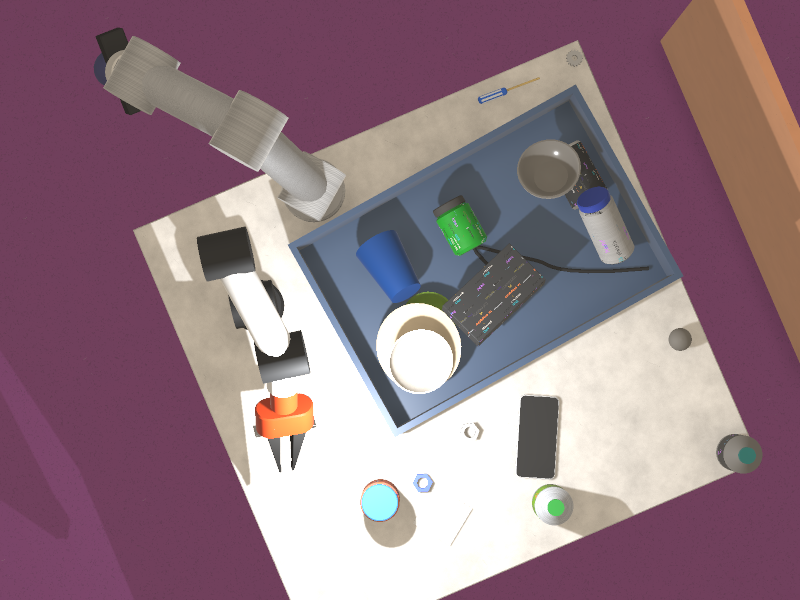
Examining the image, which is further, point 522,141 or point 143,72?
point 522,141

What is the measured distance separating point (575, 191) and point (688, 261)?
93.2 centimetres

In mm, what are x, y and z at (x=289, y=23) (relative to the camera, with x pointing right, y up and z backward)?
(-248, 620, -4930)

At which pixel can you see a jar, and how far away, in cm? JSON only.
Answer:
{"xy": [605, 225], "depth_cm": 399.6}

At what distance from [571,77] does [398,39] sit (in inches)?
34.82

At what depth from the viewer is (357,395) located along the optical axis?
4.105m

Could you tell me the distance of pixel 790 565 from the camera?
4891mm

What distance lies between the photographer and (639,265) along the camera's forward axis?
4109 millimetres

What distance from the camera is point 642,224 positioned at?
159.50 inches

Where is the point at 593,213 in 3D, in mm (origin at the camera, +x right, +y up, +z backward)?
(351, 157, -3985)

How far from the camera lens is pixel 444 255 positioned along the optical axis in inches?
161.81

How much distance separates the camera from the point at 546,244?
4.110 meters

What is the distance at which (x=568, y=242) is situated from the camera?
4.110 m

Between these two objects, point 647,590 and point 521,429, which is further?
point 647,590

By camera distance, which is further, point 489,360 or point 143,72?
point 489,360

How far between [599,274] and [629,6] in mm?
1033

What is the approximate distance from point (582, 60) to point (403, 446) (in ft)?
2.614

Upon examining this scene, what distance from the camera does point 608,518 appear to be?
409.7 cm
